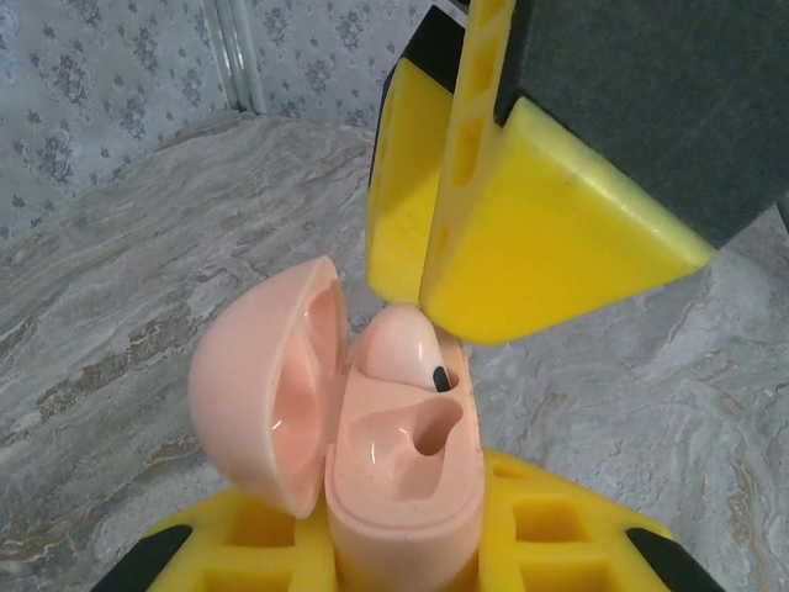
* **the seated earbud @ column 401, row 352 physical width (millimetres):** 13
